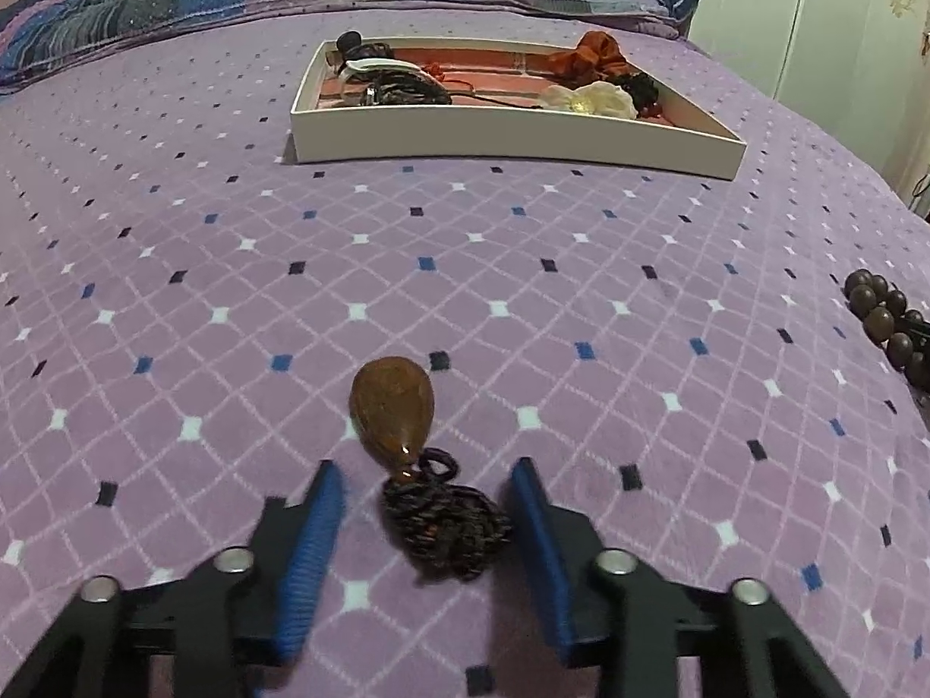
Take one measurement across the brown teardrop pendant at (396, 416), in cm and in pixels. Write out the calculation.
Actual span ≈ 2.5 cm
Endpoints: (349, 416), (433, 416)
Apparent span = 433 − 349 = 84 px
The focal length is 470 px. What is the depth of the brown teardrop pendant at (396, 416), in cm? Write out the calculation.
Depth = focal length × actual span ÷ apparent span = 470 × 2.5 ÷ 84 = 14.0 cm
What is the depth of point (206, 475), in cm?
12.1
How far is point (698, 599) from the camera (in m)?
0.065
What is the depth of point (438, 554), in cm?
10.7
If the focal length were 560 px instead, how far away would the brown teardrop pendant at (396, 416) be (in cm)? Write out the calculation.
Depth = focal length × actual span ÷ apparent span = 560 × 2.5 ÷ 84 = 16.7 cm
